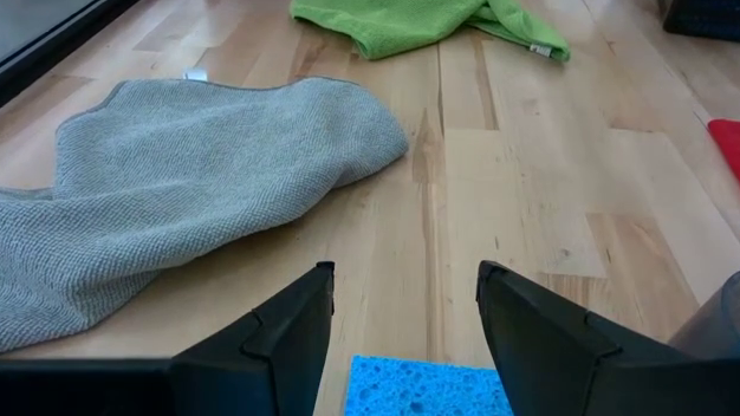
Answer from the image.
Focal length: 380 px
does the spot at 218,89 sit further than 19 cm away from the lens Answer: Yep
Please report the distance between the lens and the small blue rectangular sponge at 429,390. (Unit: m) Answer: About 0.159 m
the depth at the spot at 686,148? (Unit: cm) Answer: About 28.1 cm
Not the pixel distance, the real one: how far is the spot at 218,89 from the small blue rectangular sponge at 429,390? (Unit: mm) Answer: About 279 mm
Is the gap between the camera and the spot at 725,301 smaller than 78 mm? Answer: Nope
